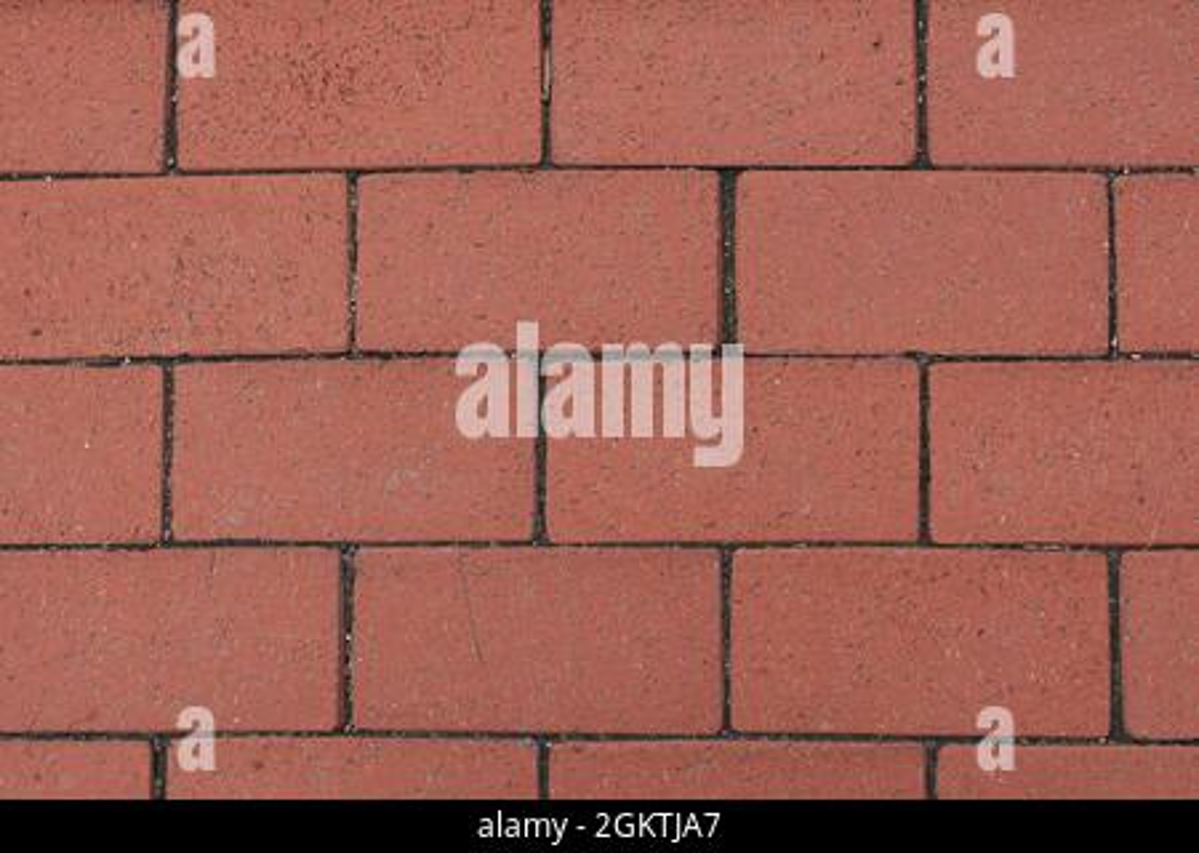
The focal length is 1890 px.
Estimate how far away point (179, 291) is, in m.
1.036
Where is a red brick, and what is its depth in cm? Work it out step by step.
Location: (923, 262)
Endpoints: (739, 262), (1107, 265)
Apparent span = √((1107 - 739)² + (265 - 262)²) = 368 px
Real span ≈ 19.8 cm
Distance from the camera = focal length · real span / apparent span = 1890 · 19.8 / 368 = 101.7 cm
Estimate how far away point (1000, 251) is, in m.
1.018
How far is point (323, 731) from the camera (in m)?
1.026
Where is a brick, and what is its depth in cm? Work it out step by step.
Location: (920, 641)
Endpoints: (734, 641), (1107, 643)
Apparent span = √((1107 - 734)² + (643 - 641)²) = 373 px
Real span ≈ 20.0 cm
Distance from the camera = focal length · real span / apparent span = 1890 · 20.0 / 373 = 101.3 cm
